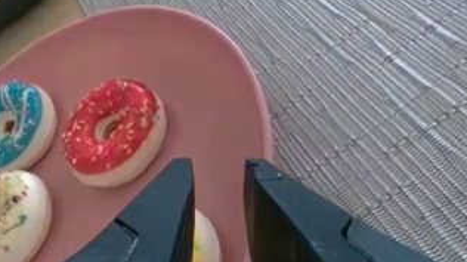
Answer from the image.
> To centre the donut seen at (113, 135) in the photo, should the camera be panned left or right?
left
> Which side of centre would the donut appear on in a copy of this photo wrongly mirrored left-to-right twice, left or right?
left
